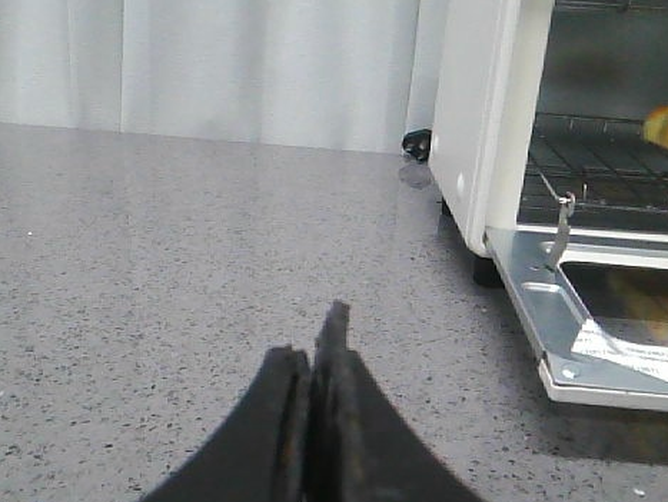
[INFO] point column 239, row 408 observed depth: 3.9 inches
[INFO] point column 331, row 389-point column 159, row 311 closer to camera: point column 331, row 389
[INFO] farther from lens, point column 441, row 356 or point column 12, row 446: point column 441, row 356
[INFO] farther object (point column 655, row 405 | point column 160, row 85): point column 160, row 85
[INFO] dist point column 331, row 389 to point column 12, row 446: 7.8 inches
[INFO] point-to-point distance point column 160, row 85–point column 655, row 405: 24.7 inches
